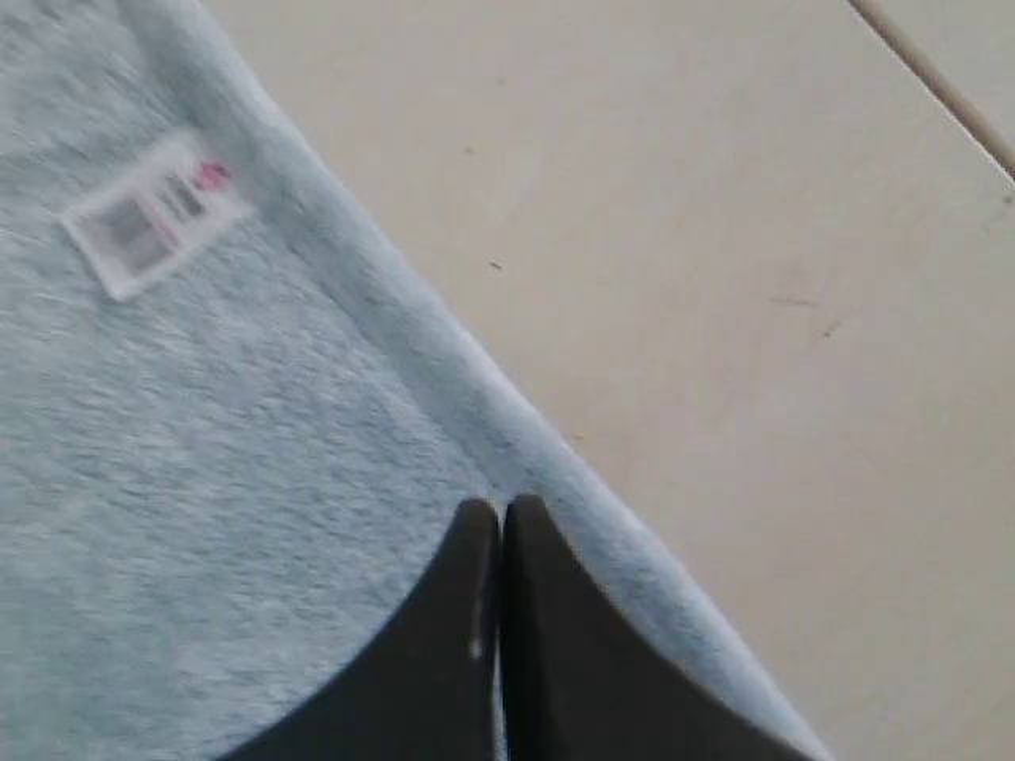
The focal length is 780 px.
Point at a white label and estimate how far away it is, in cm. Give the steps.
Position in the image: (156, 213)
Edges: (89, 265), (221, 166)
Size in the image = √((221 - 89)² + (265 - 166)²) = 165 px
Actual size ≈ 5.2 cm
Depth = focal length × actual size / size in the image = 780 × 5.2 / 165 = 24.6 cm
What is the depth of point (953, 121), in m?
0.219
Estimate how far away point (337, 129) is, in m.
0.244
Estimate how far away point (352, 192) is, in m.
0.239
